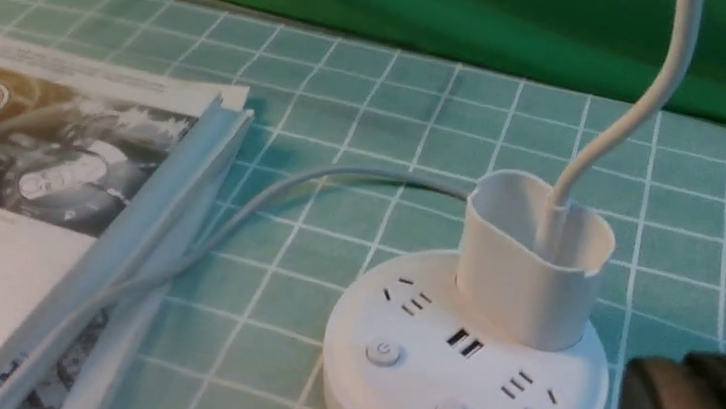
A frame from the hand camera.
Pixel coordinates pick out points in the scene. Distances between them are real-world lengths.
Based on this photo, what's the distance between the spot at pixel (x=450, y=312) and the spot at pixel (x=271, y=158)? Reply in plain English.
approx 18.0 cm

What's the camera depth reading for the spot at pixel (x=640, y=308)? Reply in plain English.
Maybe 46.1 cm.

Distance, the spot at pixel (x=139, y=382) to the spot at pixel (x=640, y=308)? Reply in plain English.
About 26.3 cm apart.

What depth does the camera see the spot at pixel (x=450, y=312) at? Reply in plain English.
About 41.5 cm from the camera.

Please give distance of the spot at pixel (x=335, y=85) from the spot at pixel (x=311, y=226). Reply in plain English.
It's about 13.9 cm.

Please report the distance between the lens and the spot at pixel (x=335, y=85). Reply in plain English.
Approximately 59.8 cm.

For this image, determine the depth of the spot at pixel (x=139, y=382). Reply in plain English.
Estimated at 41.8 cm.

